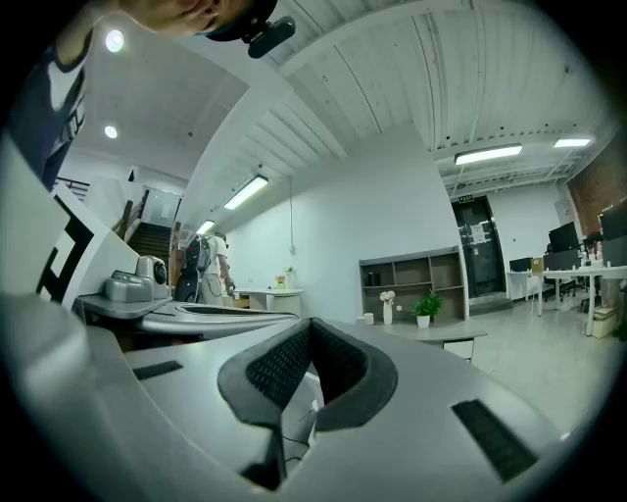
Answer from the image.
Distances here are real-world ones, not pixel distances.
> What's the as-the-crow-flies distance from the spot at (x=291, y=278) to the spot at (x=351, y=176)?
5.1 ft.
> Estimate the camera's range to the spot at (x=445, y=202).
3.5 ft.
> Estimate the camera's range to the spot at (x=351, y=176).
5.7 ft.
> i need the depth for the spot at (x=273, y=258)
7.4 ft.
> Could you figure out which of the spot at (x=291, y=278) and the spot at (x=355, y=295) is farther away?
The spot at (x=291, y=278).
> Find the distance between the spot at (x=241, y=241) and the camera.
9.3 ft.
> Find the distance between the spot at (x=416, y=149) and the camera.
4.2 ft.
